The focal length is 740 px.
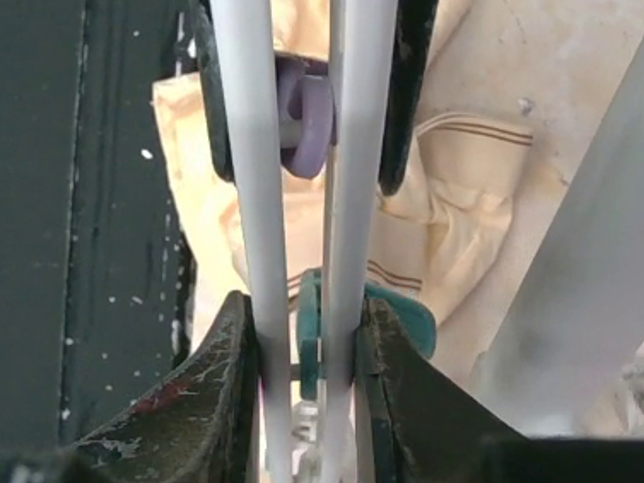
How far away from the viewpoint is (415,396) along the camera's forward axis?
0.093 meters

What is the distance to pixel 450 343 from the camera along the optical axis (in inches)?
15.19

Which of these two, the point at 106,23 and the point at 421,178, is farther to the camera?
the point at 106,23

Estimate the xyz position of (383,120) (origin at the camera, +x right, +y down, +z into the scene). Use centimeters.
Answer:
(0.8, -1.6, 9.5)

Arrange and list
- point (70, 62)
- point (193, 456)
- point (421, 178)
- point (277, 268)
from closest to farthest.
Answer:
point (193, 456) → point (277, 268) → point (421, 178) → point (70, 62)

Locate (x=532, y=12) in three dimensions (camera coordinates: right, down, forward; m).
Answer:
(0.108, -0.117, 0.370)

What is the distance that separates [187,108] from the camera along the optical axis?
0.373 m

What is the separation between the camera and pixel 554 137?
37.4 centimetres

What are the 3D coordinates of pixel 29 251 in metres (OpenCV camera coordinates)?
(-0.156, 0.005, 0.401)

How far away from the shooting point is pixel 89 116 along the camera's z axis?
39.4 centimetres

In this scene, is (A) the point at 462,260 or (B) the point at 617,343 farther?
(A) the point at 462,260

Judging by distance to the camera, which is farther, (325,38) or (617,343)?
(325,38)

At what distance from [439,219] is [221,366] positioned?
0.898 feet

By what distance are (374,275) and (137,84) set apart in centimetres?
16.7

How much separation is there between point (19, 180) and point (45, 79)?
0.182 ft

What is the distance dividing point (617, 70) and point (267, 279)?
0.316m

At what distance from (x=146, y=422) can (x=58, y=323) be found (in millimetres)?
340

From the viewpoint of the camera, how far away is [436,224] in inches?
14.42

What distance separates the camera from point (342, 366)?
0.419 ft

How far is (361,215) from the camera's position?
104 millimetres

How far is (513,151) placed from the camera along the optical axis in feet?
1.203

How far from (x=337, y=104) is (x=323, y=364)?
0.054 meters

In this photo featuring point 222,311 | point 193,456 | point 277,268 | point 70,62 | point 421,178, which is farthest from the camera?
point 70,62
